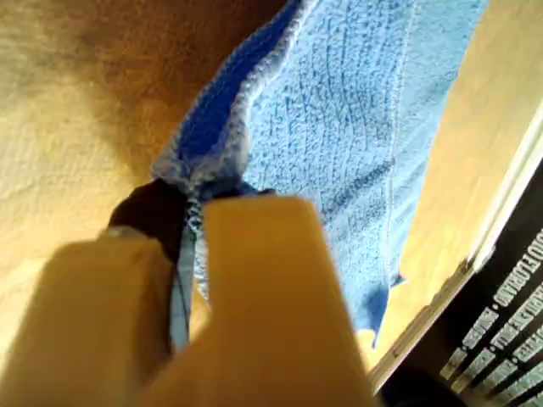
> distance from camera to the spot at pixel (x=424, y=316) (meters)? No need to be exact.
0.66 meters
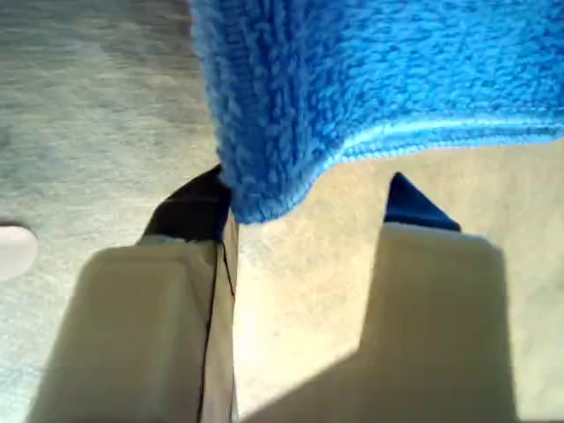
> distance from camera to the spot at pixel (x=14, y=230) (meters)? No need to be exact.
0.09 meters
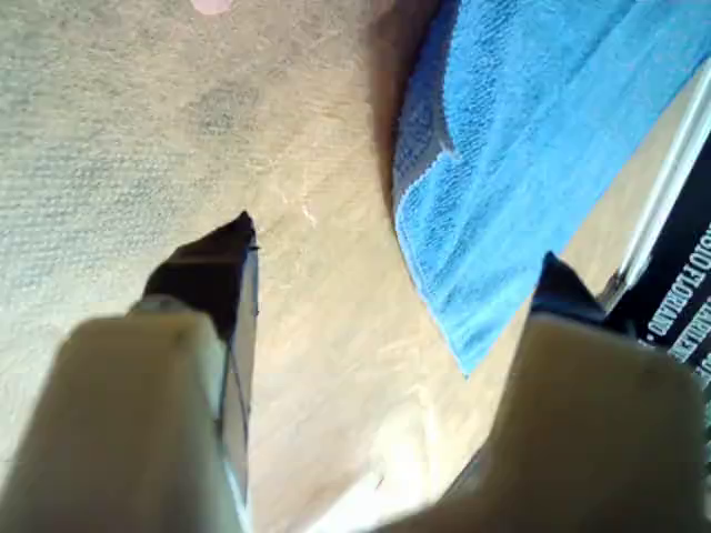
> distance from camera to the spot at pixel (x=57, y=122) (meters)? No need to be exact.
0.09 meters
